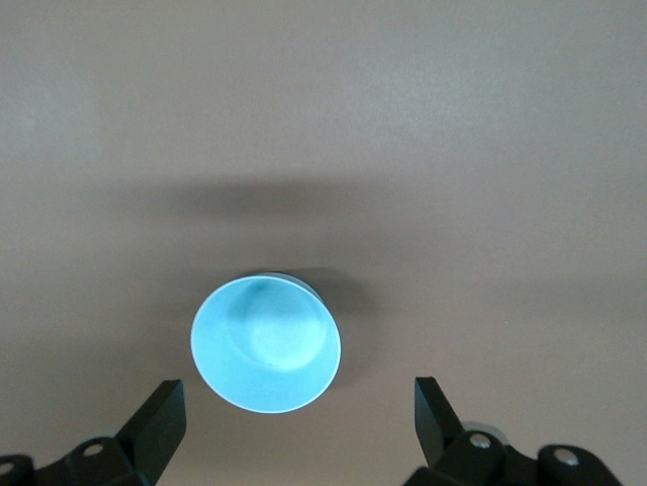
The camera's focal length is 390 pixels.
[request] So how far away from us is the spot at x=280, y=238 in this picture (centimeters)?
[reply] It's roughly 33.5 cm from the lens.
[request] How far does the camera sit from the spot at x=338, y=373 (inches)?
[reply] 14.4 in or so.
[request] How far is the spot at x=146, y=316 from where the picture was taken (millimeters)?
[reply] Depth: 362 mm.
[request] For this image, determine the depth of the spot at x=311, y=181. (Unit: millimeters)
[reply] Its depth is about 322 mm.
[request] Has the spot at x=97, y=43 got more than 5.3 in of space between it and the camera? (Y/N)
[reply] Y
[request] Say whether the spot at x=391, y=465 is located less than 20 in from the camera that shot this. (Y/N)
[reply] Y
